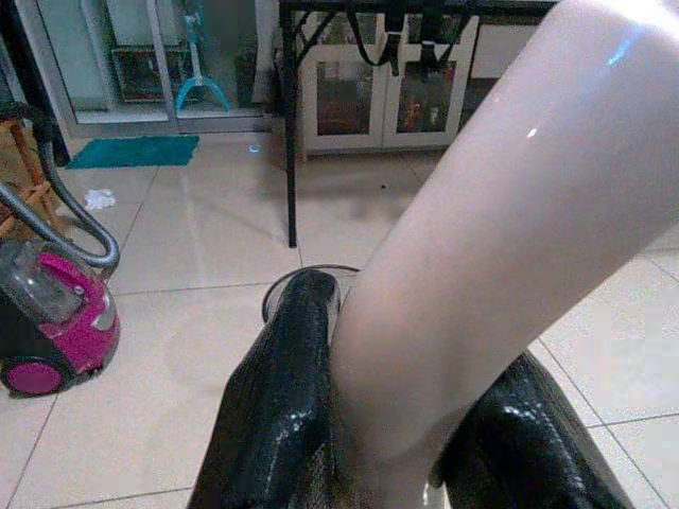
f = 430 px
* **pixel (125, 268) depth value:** 113 cm
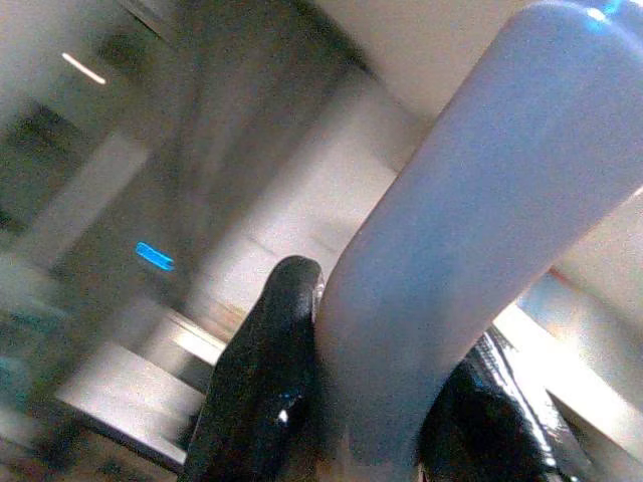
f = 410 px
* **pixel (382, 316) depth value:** 6 cm
